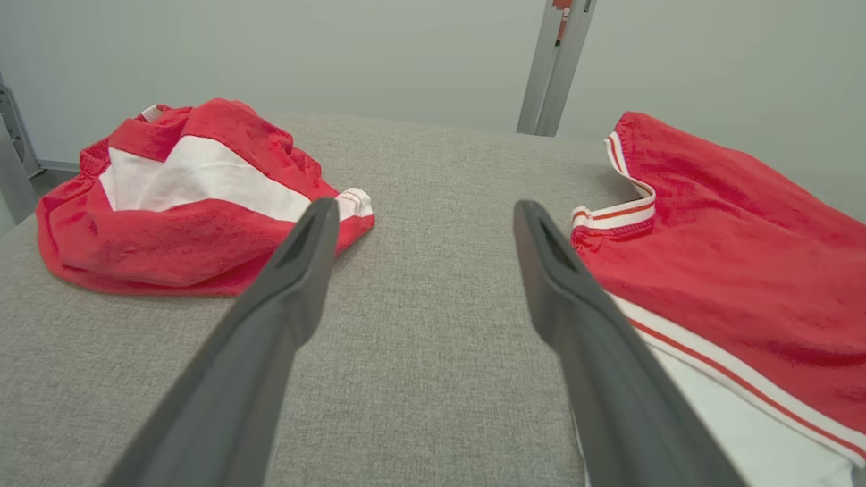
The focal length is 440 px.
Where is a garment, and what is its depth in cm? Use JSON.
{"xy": [192, 191], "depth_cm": 22.9}
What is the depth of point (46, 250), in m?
0.265
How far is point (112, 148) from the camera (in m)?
0.255
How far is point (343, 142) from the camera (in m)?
0.421
